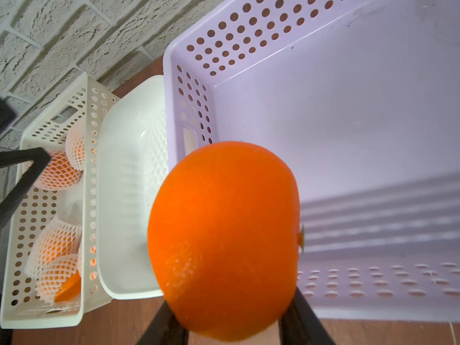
How far from the tips of my gripper is the lilac perforated plastic basket @ (194, 58)? [centimeters]
23.6 cm
